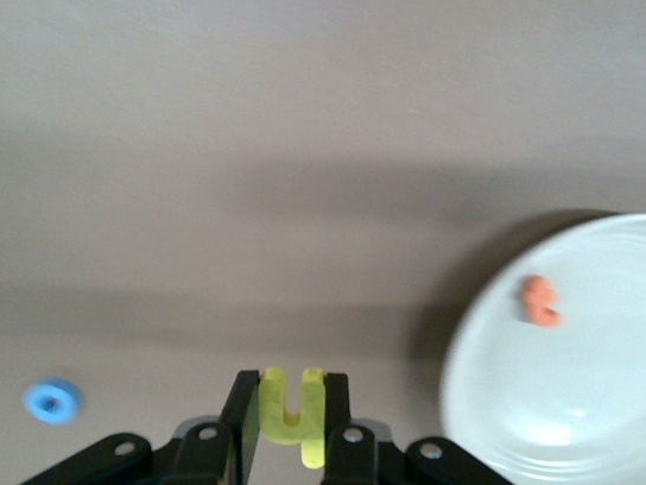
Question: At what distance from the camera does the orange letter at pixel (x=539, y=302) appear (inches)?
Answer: 10.4 in

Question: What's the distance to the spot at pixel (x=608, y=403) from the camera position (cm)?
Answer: 29.5 cm

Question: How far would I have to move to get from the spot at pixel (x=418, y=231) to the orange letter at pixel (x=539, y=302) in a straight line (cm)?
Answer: 8.3 cm

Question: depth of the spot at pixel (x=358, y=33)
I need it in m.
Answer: 0.222 m

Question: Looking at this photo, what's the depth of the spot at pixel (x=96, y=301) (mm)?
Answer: 253 mm

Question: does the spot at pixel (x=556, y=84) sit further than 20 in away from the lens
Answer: No

